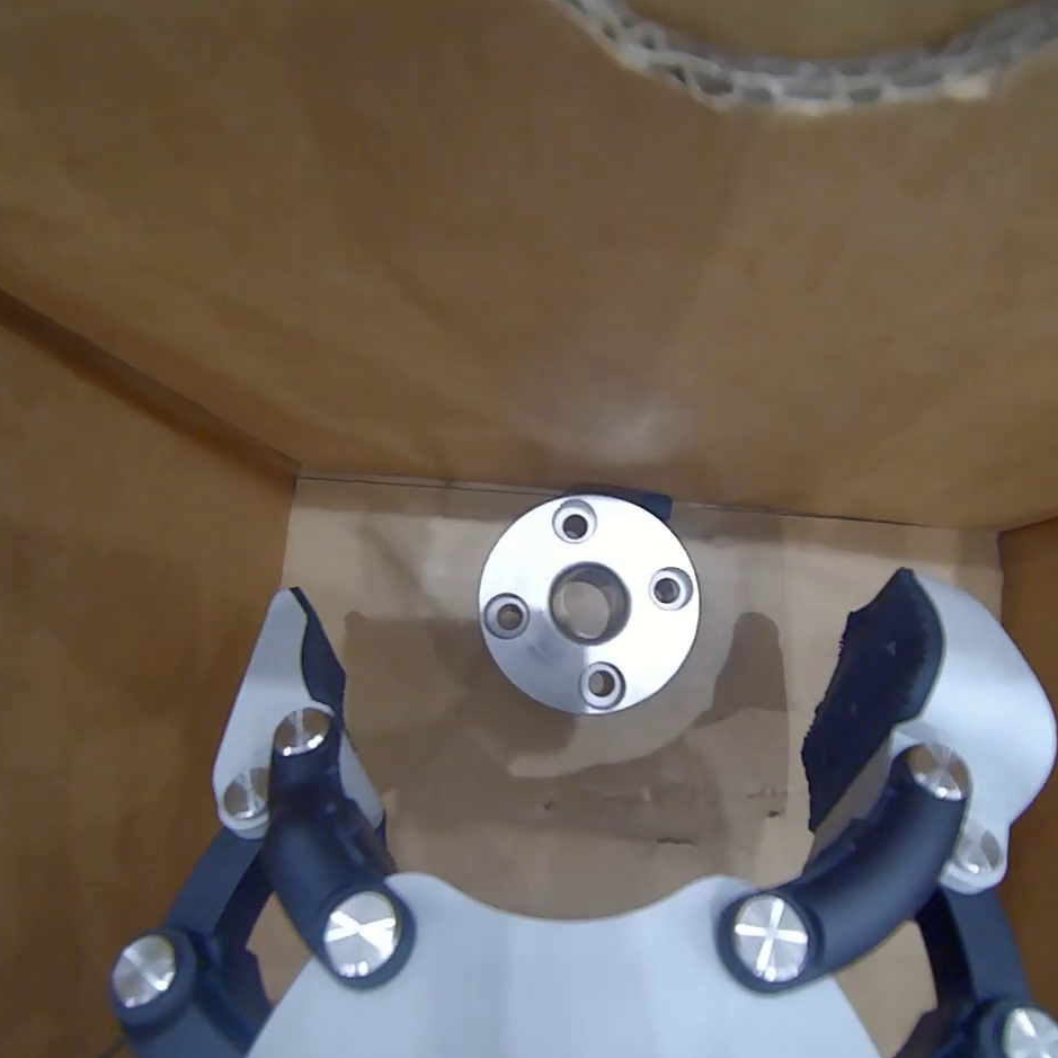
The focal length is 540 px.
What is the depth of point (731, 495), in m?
0.150
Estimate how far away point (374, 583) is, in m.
0.164
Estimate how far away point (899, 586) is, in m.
0.092
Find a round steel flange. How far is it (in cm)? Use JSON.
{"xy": [589, 607], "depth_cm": 15.8}
